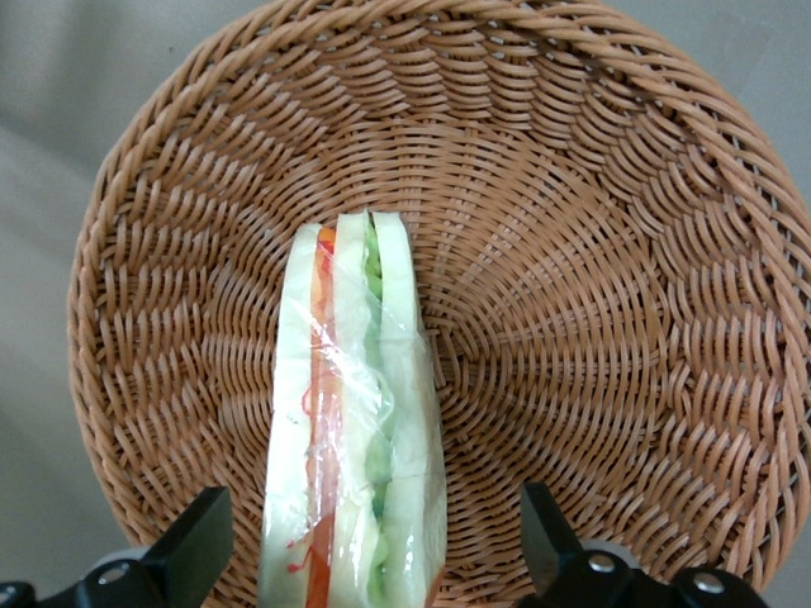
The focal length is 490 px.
In 3D, how far are the fingertips from the sandwich at (355, 469) in meters? Round it. Just the number.
=> 0.02
